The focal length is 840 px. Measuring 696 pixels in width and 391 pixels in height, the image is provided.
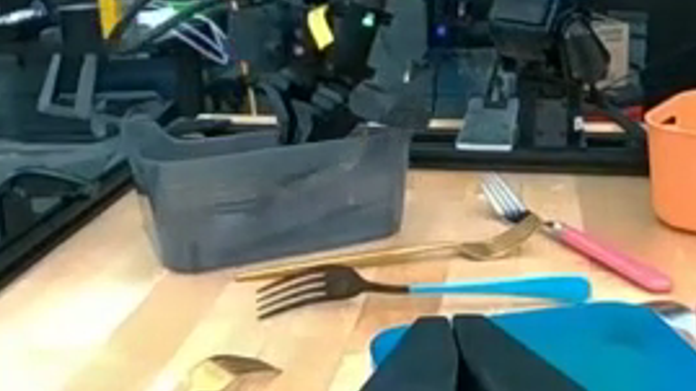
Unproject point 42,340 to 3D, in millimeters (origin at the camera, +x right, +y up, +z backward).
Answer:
(-179, -85, -494)

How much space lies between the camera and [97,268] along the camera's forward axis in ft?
1.933

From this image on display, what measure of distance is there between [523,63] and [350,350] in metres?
0.367

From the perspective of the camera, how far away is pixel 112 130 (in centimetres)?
325.7

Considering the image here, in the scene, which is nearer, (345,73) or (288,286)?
(288,286)

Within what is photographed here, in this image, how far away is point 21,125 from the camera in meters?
3.651

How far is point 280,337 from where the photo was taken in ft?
1.592

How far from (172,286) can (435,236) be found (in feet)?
0.638

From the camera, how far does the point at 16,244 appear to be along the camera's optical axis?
0.603 meters

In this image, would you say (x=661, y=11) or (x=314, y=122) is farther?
(x=661, y=11)

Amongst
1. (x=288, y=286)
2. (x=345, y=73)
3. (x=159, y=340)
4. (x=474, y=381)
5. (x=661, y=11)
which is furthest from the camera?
(x=661, y=11)

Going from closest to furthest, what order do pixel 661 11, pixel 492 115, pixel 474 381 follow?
pixel 474 381 → pixel 492 115 → pixel 661 11

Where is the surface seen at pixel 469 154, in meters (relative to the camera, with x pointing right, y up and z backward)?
(0.109, 0.037, -0.752)

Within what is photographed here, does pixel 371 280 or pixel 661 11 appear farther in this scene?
pixel 661 11

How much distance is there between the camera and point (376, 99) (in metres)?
0.569

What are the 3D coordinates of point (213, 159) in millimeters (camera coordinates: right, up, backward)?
(-88, 24, -555)

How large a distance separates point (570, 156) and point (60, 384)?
1.557 feet

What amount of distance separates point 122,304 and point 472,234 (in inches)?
9.92

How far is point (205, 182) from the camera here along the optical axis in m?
0.558

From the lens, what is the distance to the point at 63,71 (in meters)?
3.243

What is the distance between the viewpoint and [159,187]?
55.1cm

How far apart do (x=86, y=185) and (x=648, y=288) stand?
0.448 metres

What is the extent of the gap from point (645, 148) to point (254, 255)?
37.3cm
